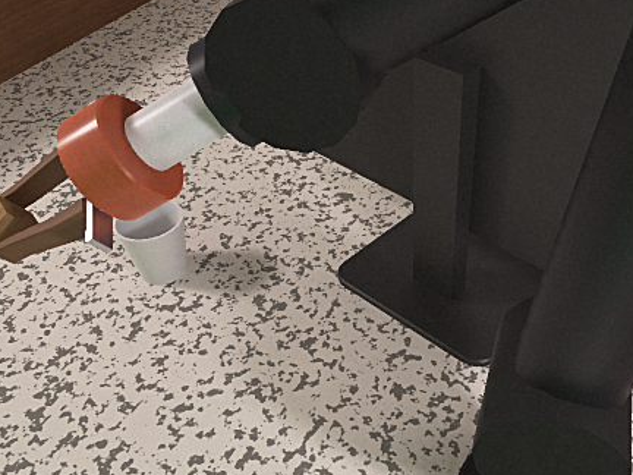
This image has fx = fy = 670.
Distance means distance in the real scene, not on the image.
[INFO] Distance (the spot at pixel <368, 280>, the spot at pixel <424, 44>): 436 millimeters
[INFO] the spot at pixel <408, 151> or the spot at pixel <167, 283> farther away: the spot at pixel <167, 283>
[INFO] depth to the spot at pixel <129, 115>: 487 millimeters
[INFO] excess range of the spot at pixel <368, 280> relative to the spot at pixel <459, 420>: 143 millimeters
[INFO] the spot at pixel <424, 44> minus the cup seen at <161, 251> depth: -413 millimeters
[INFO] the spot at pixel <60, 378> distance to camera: 716 millimeters
